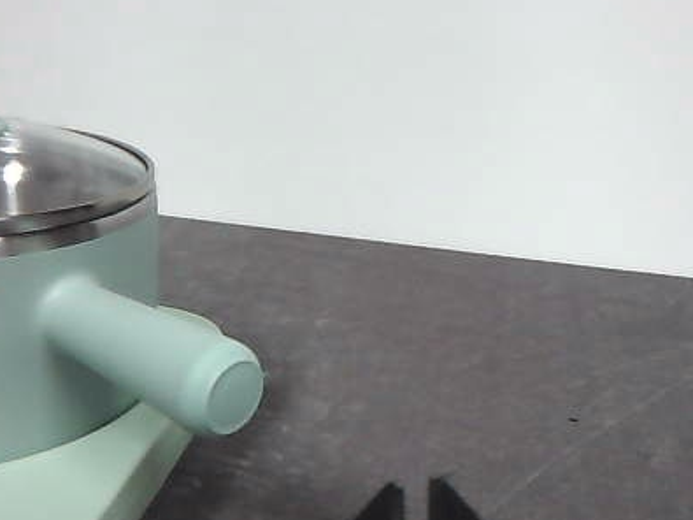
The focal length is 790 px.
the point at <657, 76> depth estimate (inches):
25.3
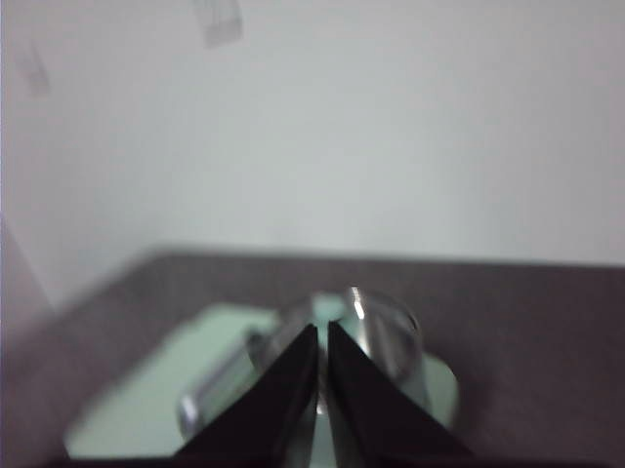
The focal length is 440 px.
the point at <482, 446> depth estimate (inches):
17.8
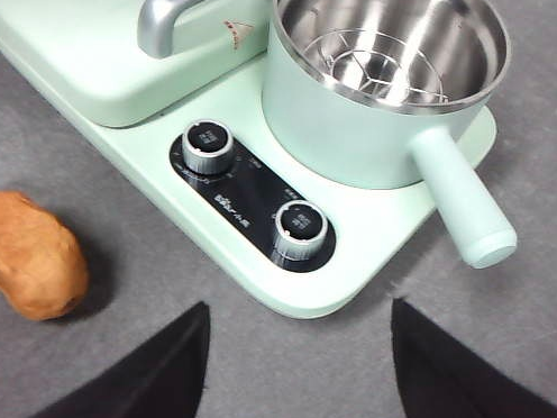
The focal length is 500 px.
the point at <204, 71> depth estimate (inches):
14.6
